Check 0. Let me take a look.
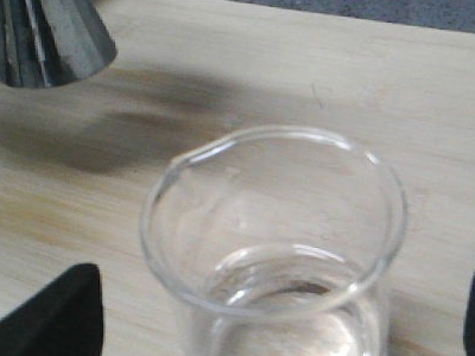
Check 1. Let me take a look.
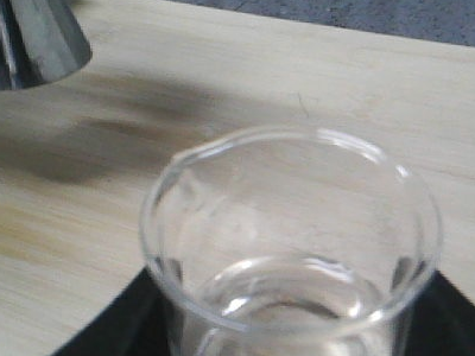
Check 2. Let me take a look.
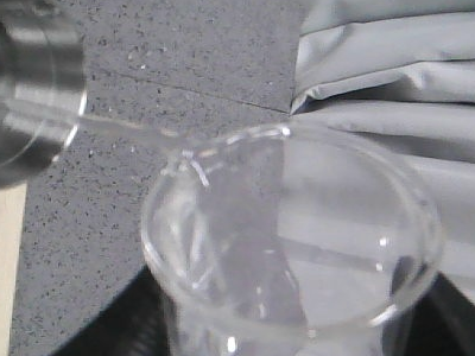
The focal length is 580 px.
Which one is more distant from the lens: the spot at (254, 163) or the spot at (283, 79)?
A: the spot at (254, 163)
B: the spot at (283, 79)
B
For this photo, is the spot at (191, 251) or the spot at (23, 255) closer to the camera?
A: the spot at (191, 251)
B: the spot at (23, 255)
A
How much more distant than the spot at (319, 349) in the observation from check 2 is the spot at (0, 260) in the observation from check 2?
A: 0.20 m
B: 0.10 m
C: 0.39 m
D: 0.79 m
A
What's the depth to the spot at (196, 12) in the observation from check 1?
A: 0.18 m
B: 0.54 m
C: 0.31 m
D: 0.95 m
C
